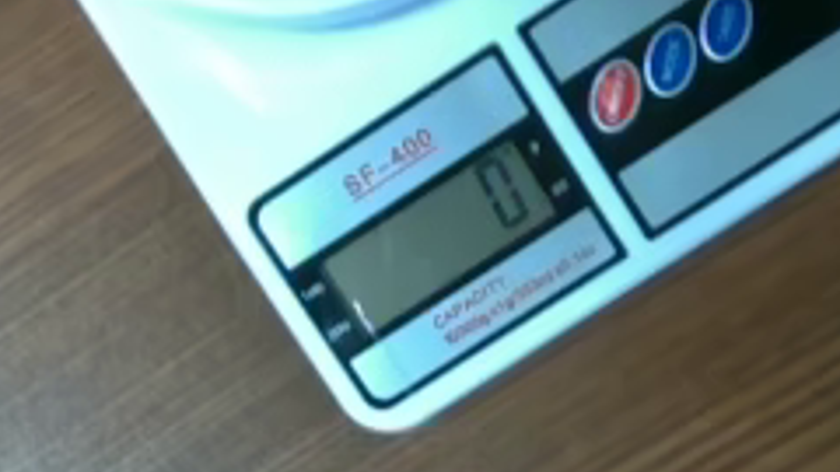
Input: How far does the display at <481, 208> extend at its longest?
Output: Approx. 5.1 centimeters
Input: Camera distance of the display at <481, 208>?
Output: Approx. 25.5 centimeters
Input: Do you know how wide the display at <481, 208> is?
Output: Approx. 2.0 centimeters
Input: How far is the white scale at <481, 106> located from the display at <481, 208>?
Output: Approx. 2.2 centimeters
